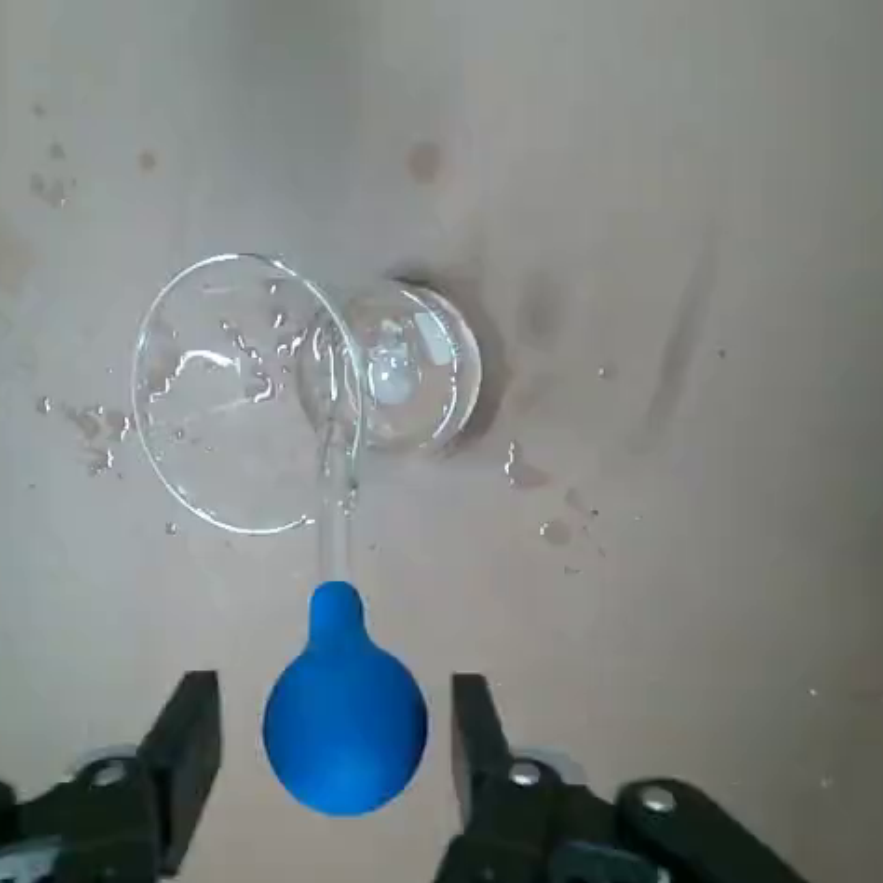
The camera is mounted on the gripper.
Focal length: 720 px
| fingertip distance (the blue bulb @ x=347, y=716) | 0.020m. |
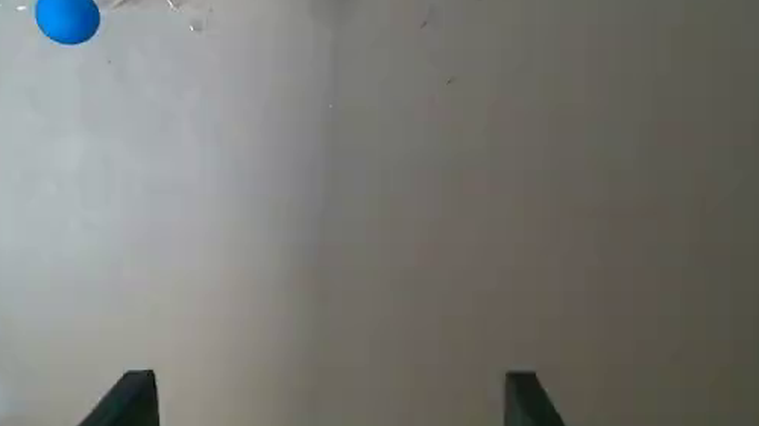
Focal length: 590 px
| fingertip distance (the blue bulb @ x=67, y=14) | 0.283m. |
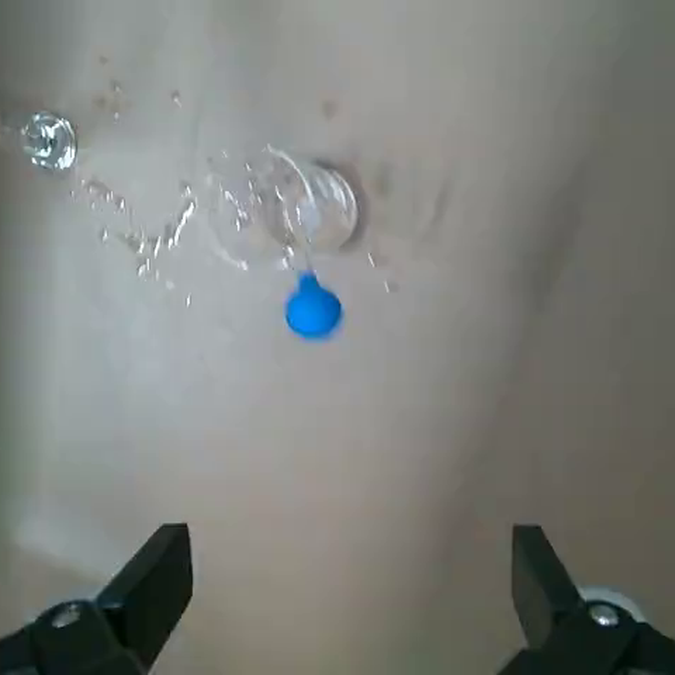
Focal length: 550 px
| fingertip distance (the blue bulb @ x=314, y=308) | 0.185m. |
